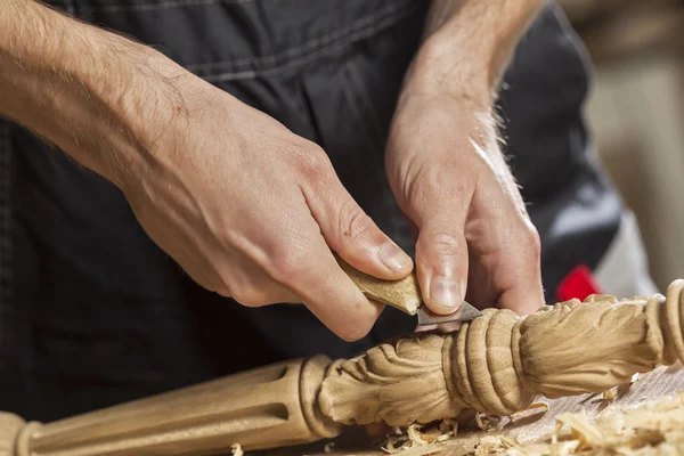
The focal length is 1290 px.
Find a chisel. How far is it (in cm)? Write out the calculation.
Pixel: (405, 296)
Edge pixels: (335, 257), (479, 316)
Span in pixels = sqrt((479 - 335)**2 + (316 - 257)**2) = 156 px
Physical span ~ 7.8 cm
Distance = focal length * physical span / span in pixels = 1290 * 7.8 / 156 = 64.5 cm
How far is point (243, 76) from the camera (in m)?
0.804
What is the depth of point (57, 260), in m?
0.830
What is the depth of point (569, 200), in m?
0.922
